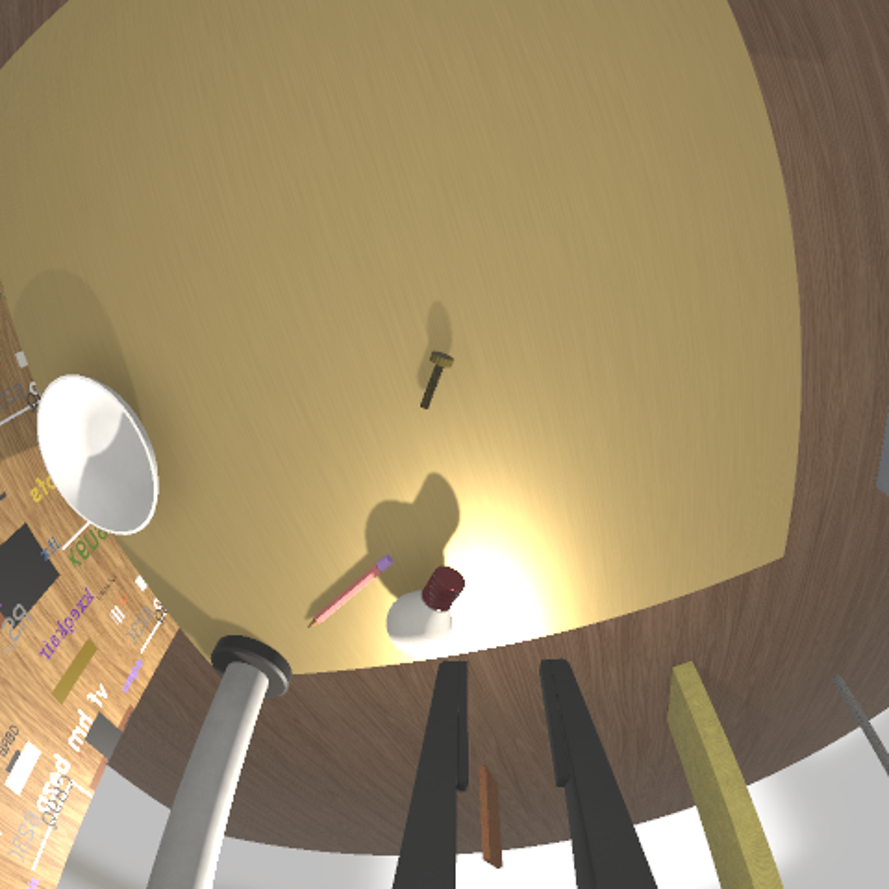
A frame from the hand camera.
### Is the gripper lined up with the bolt at (436,375) to within 1.8 cm? Write 1 for yes and 0 for no.
0

### The bowl at (97,454) is to the right of the end effector, true? Write 1 for yes and 0 for no.
0

### Need the left-right offset of the pencil at (352,589) wrt the fingertips. (in cm)
10.1 cm left

### Before approaching the surface at (349,297), how far must I move horizontally and vertically to be lined up in cm?
8.0 cm left, 6.6 cm up

### how far ahead of the gripper tips is the bulb at (425,613) along its axis
(in cm)
about 17.8 cm

